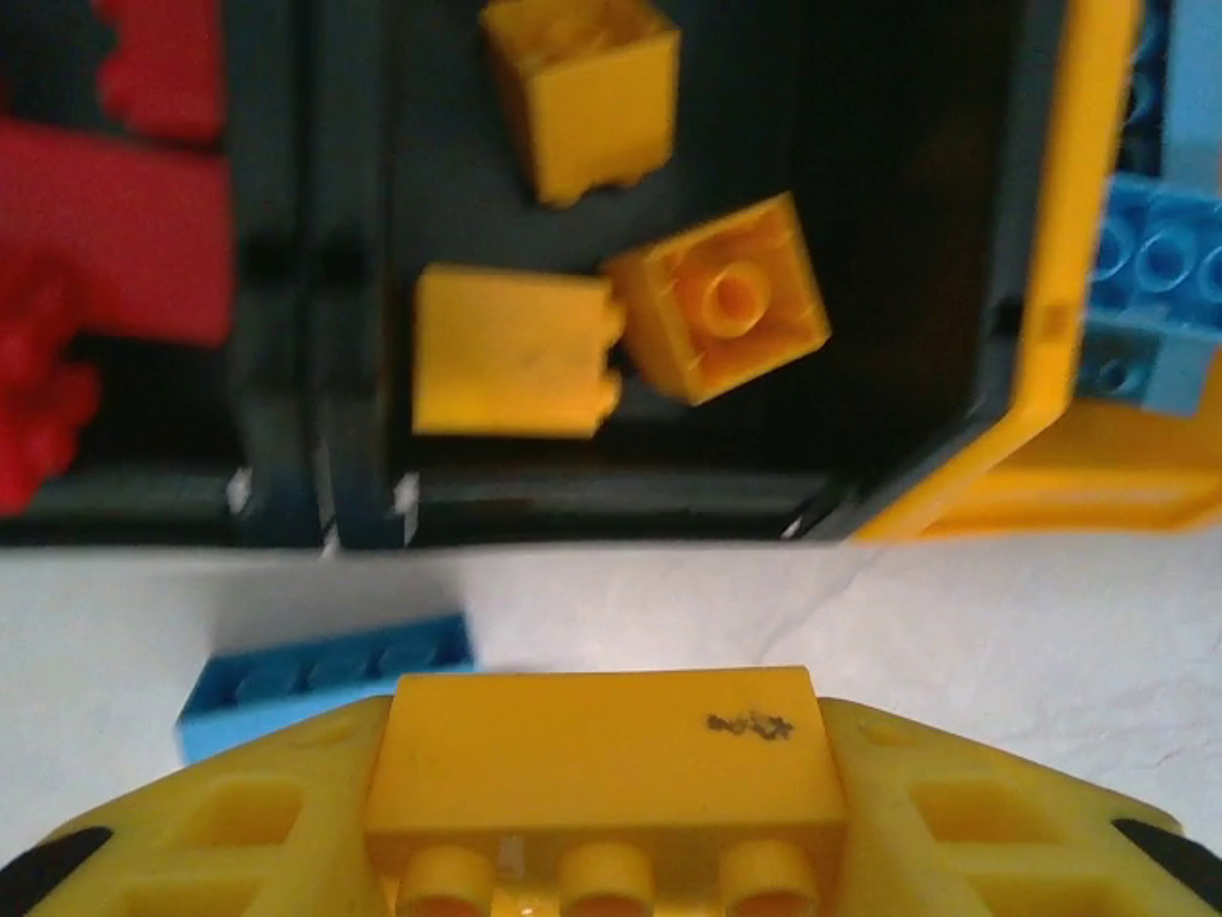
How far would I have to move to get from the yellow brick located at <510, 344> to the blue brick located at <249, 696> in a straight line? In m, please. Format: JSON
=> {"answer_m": 0.096}
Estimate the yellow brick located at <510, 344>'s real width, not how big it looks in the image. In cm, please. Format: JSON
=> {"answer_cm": 3.9}
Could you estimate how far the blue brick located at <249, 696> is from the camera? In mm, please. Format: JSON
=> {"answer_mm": 163}
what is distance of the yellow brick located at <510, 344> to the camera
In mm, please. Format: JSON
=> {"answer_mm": 153}
